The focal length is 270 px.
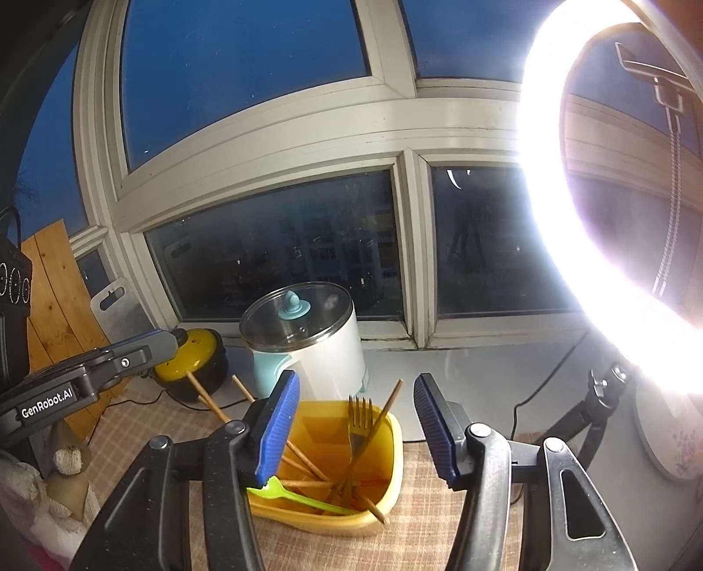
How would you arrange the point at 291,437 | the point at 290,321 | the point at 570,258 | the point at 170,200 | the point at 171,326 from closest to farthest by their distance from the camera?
the point at 570,258, the point at 291,437, the point at 290,321, the point at 170,200, the point at 171,326

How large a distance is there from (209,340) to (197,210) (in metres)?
0.26

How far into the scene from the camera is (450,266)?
45.6cm

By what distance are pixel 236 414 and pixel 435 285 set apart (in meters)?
0.41

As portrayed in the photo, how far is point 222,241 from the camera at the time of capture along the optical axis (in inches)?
20.41

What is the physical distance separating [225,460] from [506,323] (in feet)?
1.76

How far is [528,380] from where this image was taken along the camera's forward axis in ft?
1.21

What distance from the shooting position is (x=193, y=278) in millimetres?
592

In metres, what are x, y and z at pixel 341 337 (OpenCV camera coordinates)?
(-0.016, 0.042, 0.343)

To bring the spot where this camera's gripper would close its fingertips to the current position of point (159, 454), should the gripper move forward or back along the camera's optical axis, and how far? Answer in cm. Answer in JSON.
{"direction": "back", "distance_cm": 7.1}

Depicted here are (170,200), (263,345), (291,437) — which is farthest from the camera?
(170,200)

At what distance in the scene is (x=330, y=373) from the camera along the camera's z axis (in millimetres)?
346

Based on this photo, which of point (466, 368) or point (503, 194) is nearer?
point (503, 194)

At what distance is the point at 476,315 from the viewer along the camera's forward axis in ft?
1.64

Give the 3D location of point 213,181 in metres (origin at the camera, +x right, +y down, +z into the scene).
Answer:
(-0.240, -0.213, 0.383)

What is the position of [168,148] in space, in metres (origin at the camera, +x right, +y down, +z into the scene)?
(-0.358, -0.303, 0.364)

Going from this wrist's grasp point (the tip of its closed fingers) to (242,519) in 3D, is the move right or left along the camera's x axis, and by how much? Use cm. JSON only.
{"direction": "left", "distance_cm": 2.7}

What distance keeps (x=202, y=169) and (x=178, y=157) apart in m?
0.07

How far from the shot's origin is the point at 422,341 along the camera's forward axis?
485mm

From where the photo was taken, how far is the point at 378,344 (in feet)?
1.70

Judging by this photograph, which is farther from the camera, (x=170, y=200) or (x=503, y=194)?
(x=170, y=200)

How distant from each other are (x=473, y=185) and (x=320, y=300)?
30.3 centimetres

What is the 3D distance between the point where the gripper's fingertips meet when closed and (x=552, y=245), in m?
0.17

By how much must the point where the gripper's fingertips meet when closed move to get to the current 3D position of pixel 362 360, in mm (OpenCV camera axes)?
(12, 49, 282)

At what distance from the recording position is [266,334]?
0.34 meters

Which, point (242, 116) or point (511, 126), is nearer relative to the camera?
point (511, 126)

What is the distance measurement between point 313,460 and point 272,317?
206 millimetres
